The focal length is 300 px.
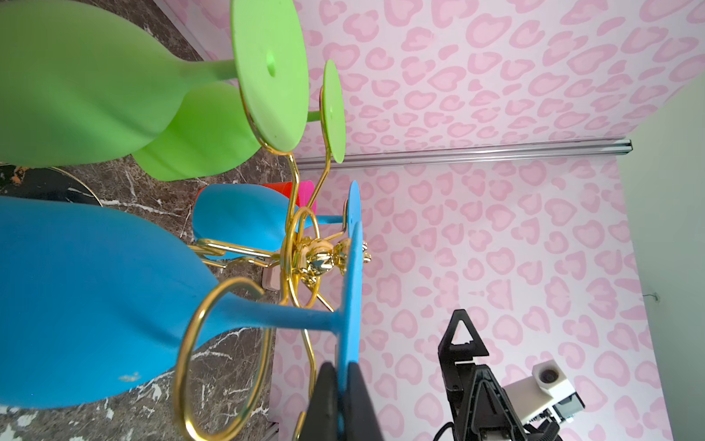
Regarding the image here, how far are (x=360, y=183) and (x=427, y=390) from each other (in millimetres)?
580

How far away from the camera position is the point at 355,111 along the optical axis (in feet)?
2.418

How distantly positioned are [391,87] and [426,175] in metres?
0.344

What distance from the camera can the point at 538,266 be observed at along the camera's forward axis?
2.731ft

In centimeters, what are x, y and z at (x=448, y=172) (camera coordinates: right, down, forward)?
(29.2, -13.9, 92.2)

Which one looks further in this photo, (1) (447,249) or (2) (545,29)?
(1) (447,249)

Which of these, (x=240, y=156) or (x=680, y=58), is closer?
(x=240, y=156)

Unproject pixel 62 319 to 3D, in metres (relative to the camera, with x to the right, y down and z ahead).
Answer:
(-0.101, 0.032, 0.099)

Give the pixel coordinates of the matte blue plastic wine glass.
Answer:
(41, 298)

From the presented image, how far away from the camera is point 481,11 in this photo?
490mm

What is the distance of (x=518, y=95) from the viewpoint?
26.90 inches

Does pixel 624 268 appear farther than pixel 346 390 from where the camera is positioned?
Yes

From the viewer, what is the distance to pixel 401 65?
596mm

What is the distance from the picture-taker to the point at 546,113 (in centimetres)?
74.1

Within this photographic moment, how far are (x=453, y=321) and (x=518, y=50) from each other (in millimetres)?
486

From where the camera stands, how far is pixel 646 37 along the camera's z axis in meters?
0.543

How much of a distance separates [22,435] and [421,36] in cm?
72.2

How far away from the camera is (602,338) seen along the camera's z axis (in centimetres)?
77.8
